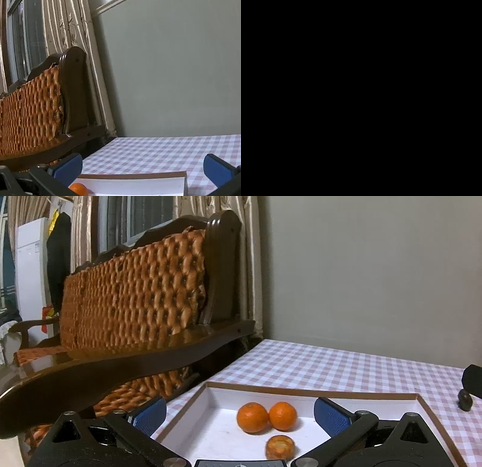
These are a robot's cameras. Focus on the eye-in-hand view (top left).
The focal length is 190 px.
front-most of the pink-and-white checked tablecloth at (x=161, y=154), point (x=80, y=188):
point (x=80, y=188)
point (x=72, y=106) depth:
68.8 cm
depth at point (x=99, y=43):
77.0 cm
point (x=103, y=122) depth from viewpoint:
75.0 cm
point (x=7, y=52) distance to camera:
175.4 cm
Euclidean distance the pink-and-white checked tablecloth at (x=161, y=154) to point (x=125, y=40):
43.0 cm
